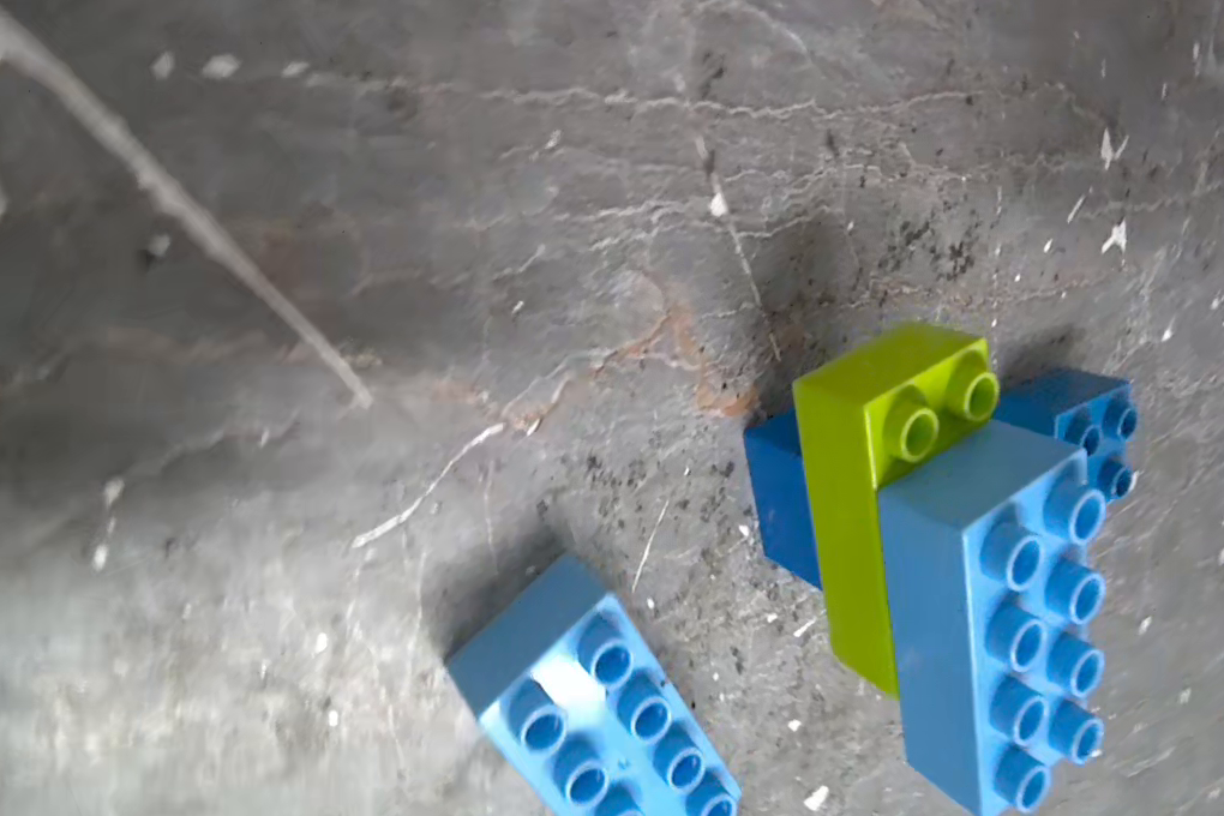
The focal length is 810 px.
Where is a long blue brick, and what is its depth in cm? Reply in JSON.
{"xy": [771, 443], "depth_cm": 17.1}
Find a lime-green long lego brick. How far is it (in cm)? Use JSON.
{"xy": [907, 393], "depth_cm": 14.4}
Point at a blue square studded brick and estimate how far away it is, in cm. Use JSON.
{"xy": [571, 697], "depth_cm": 14.7}
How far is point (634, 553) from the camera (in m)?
0.170
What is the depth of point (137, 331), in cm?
11.6
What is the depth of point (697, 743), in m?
0.165
